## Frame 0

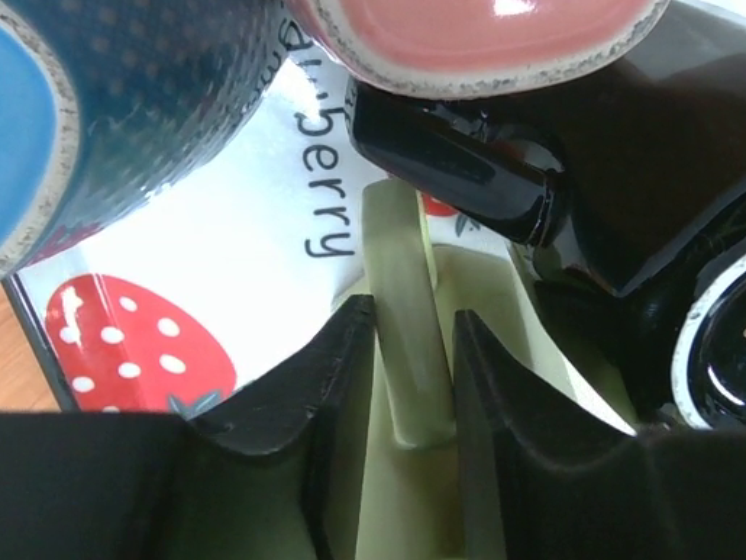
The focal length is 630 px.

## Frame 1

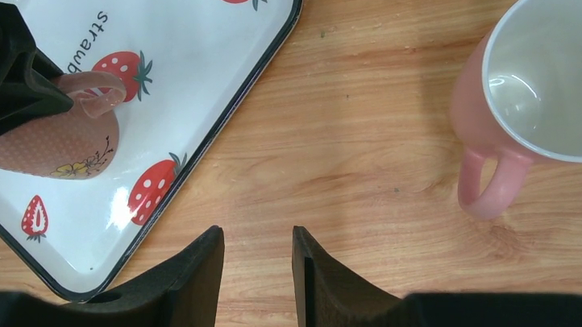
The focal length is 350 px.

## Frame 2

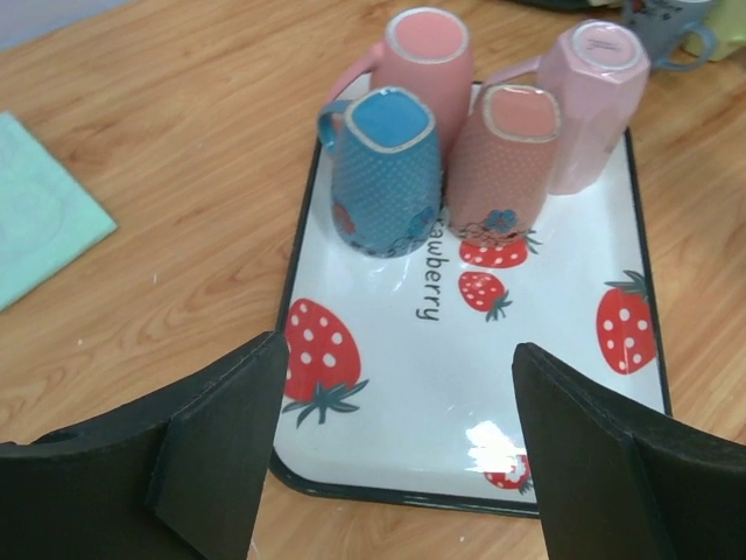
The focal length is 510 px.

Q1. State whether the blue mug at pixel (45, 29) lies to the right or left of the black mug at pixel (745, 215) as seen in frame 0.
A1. left

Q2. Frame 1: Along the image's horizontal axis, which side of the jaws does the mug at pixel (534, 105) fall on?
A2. right

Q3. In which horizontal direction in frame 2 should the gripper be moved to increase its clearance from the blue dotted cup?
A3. right

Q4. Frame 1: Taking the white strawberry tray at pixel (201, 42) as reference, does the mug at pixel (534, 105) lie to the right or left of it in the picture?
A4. right

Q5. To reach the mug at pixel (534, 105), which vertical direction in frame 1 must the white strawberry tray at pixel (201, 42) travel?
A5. down

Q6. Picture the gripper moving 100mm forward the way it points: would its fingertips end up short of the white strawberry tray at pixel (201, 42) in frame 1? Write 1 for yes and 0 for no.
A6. 1

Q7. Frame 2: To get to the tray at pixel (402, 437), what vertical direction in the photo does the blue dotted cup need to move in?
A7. down

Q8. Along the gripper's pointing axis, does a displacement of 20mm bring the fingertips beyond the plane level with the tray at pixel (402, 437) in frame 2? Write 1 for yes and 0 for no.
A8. 0

